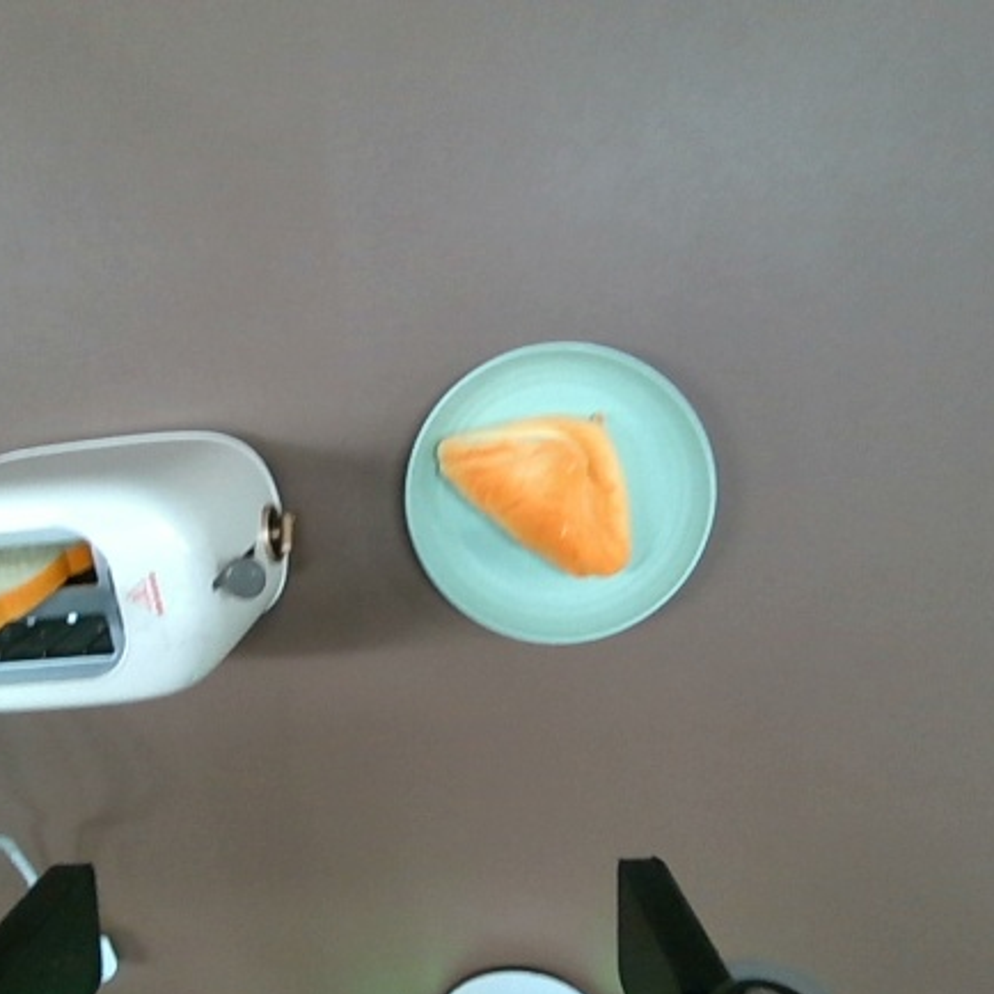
The real width of the green plate is roughly 0.20 metres.
From the viewpoint of this photo, the green plate is 0.61 metres away.
The real-world distance between the toaster at pixel column 179, row 521 and the green plate at pixel column 486, row 573 is approximately 0.22 metres.
